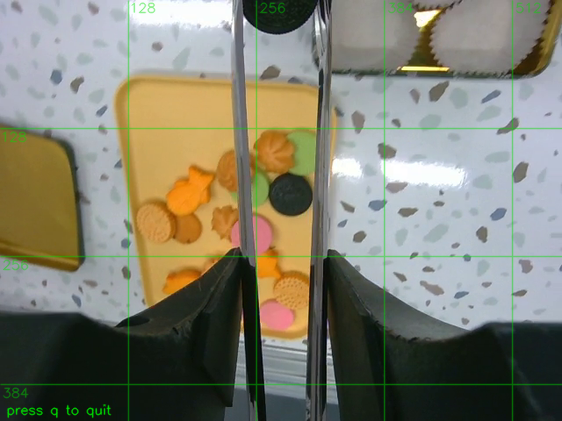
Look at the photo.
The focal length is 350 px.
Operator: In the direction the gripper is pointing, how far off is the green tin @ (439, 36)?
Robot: Roughly 0.195 m.
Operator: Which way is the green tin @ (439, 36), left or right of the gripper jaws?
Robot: Right.
